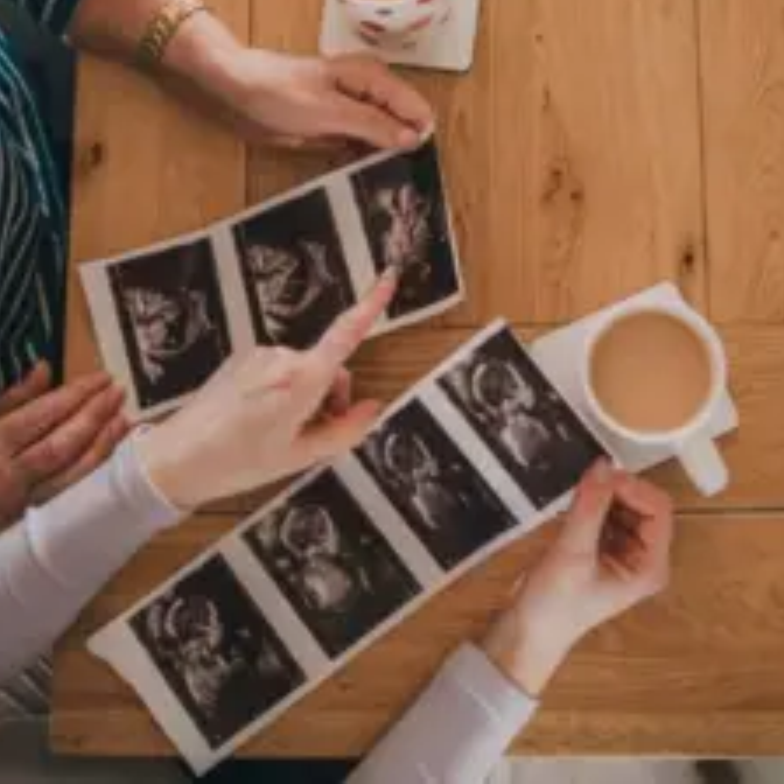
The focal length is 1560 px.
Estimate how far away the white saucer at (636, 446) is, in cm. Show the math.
Opposite edges: (583, 316), (724, 489)
Physical size: about 14.8 cm
Apparent size = sqrt((724 - 583)^2 + (489 - 316)^2) = 223 px
Distance from the camera = focal length * physical size / apparent size = 1560 * 14.8 / 223 = 103.5 cm
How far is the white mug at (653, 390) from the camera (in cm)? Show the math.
Opposite edges: (701, 325), (701, 494)
Physical size: about 10.7 cm
Apparent size = 494 - 325 = 169 px
Distance from the camera = focal length * physical size / apparent size = 1560 * 10.7 / 169 = 98.8 cm
